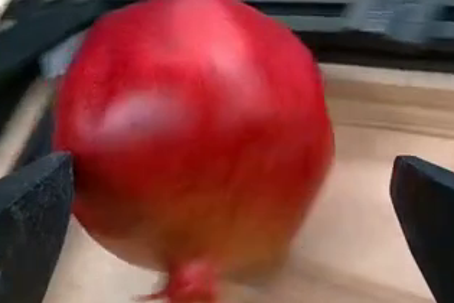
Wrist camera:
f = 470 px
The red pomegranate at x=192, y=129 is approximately 0.070 m in width.
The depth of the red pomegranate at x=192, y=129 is 0.098 m.
